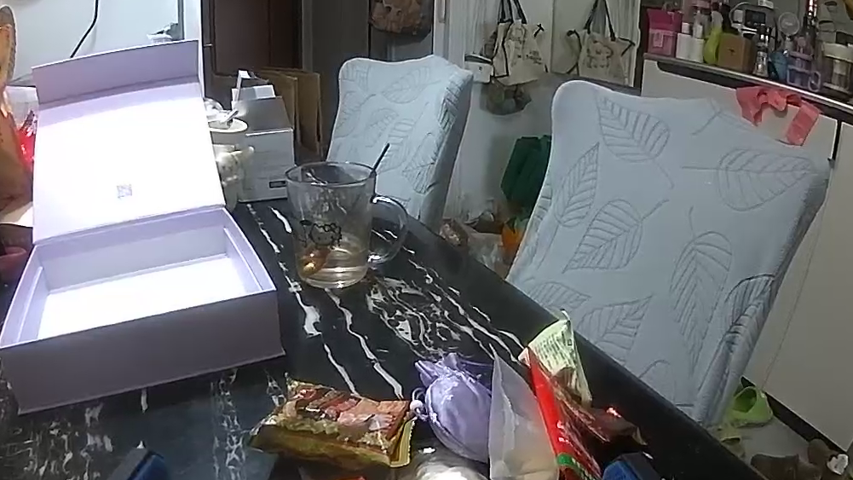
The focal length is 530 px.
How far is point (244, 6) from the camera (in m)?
3.477
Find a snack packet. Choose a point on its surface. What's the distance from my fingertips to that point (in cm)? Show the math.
Where the fingertips would meet: at (379, 439), depth ≈ 13.1 cm
Snack packet: at (319, 424), depth ≈ 28.9 cm
Forward = object depth − fingertip depth = 28.9 − 13.1 = 15.8 cm
Right of the fingertips ≈ -3.4 cm
Down from the fingertips ≈ 3.4 cm
Straight-line distance = √(forward² + right² + down²) = √(15.8² + (-3.4)² + 3.4²) = 16.5 cm
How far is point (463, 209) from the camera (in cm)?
245.7
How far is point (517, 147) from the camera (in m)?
2.227
